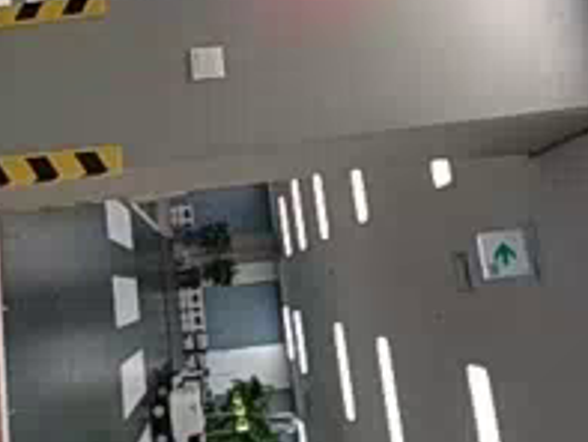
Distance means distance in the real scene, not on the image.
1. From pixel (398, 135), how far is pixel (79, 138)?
My estimate is 120.9cm.
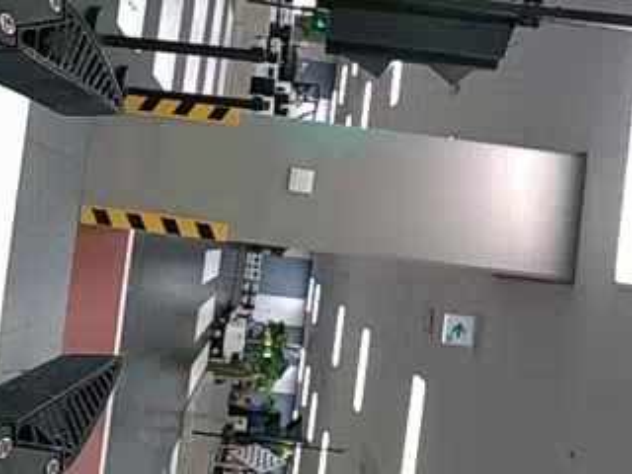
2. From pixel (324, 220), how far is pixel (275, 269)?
My estimate is 1110.1cm.
